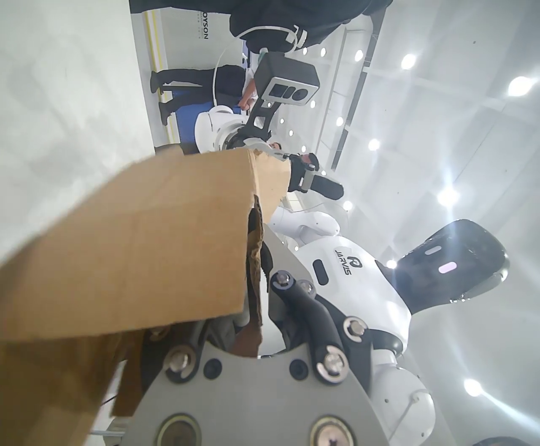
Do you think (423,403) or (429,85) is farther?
(429,85)

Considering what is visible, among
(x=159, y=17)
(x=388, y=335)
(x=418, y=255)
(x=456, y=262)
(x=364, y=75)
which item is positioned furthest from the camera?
(x=364, y=75)

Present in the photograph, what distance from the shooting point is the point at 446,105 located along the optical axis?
10.055 feet

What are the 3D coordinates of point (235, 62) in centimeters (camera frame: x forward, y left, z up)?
(249.4, 28.8, 209.6)

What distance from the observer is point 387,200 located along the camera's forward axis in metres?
4.236

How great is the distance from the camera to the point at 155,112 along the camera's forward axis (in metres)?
2.446

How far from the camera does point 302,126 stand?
5.982 m

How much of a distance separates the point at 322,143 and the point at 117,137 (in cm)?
588.6

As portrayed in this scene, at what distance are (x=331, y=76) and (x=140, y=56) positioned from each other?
4618 mm

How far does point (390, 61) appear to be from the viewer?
3668 millimetres

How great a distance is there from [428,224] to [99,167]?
4.729 meters

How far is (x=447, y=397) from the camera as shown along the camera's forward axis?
298.9 cm

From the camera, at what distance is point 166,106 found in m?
2.447

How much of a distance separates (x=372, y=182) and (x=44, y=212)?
5.178 metres

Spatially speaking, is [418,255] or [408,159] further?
[408,159]

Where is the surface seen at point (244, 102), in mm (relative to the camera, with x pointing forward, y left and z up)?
(2443, 174, 1524)

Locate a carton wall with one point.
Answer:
[148, 245]

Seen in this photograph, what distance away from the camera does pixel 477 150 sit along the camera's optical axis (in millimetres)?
2838
